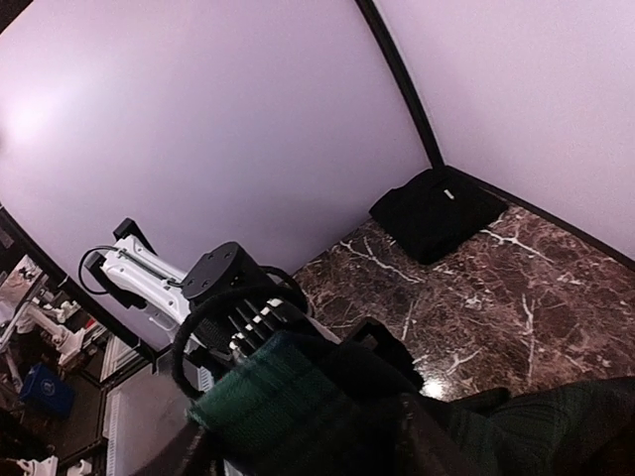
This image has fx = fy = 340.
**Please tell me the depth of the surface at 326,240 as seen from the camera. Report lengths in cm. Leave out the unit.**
93.5

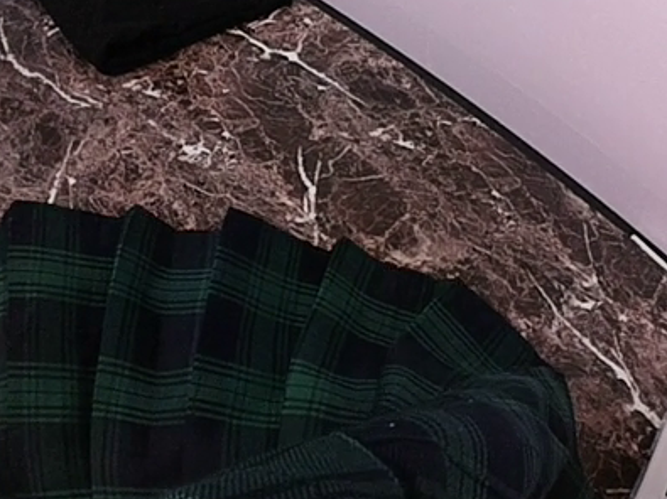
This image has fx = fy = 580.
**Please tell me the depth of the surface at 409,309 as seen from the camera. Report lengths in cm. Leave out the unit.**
42.4

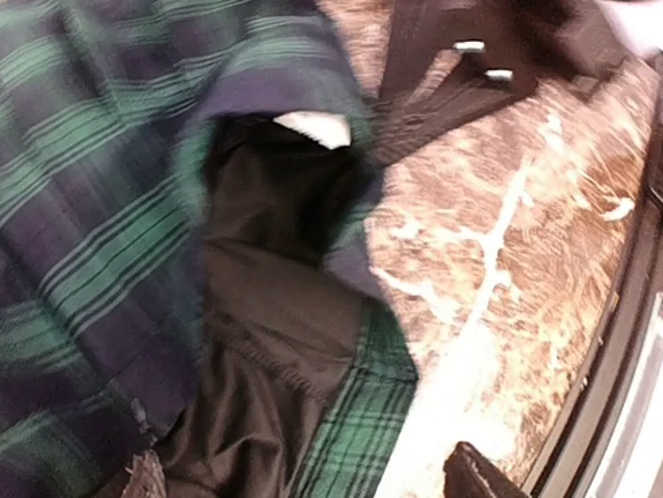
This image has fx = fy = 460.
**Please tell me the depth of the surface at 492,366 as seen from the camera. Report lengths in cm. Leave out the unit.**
29.3

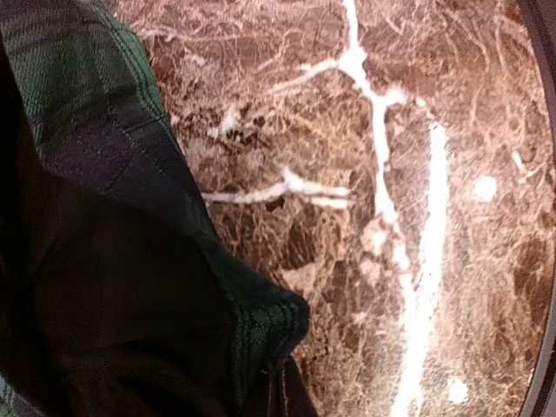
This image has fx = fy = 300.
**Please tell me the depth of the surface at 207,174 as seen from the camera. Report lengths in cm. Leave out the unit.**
13.5

